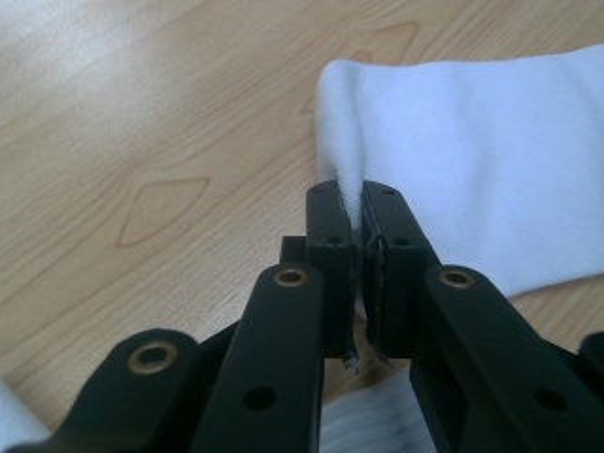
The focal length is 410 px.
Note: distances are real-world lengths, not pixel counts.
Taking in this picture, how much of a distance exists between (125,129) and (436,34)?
115mm

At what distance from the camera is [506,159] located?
114 millimetres

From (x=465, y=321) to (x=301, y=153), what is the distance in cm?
7.9

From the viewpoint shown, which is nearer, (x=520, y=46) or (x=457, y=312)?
(x=457, y=312)

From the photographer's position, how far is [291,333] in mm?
62

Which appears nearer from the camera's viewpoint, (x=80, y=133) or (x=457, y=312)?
(x=457, y=312)

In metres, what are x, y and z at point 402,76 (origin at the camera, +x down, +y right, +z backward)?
(-0.048, 0.033, -0.131)

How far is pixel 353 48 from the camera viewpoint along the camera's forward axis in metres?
0.147

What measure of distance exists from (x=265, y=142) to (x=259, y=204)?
0.072 feet

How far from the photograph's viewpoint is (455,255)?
100mm

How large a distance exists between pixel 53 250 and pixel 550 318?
0.136 m

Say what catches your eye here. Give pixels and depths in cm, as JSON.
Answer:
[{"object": "white sock", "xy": [536, 180], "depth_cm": 11.0}, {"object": "pale wooden counter", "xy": [112, 123], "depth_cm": 13.3}]

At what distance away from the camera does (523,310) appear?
10.4 cm

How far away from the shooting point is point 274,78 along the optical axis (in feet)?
0.462

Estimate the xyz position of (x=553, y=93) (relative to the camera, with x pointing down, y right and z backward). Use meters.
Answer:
(-0.044, 0.083, -0.130)

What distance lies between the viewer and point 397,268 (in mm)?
78

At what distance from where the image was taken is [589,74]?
139mm
